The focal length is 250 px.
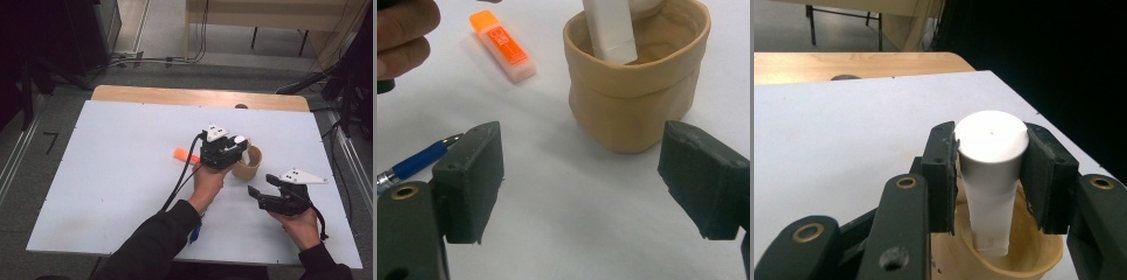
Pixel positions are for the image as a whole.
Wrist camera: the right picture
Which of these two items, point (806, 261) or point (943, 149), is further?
point (943, 149)

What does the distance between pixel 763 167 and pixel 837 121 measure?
0.077 metres

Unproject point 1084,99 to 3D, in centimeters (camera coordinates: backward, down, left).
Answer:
(-86.1, -14.4, -51.5)

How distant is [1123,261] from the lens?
0.152 feet

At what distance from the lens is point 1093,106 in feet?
2.760

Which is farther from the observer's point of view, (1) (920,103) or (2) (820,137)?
(1) (920,103)

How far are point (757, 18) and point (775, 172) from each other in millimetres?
2003

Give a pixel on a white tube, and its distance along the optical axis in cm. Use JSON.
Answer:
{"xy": [990, 153], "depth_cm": 9.6}

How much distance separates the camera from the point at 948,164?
7.8cm

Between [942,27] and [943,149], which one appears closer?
[943,149]

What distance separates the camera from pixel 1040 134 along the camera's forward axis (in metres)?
0.094

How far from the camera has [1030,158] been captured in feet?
0.303

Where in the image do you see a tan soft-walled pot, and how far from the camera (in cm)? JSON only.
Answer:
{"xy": [1043, 257], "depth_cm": 13.7}

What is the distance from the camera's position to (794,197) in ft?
0.641

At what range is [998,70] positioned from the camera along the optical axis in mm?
1150

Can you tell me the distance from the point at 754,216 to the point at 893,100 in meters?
0.182

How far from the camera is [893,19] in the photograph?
1772mm

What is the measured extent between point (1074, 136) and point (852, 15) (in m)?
1.945

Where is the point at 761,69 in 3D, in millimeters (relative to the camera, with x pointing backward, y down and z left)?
(-322, -85, 215)
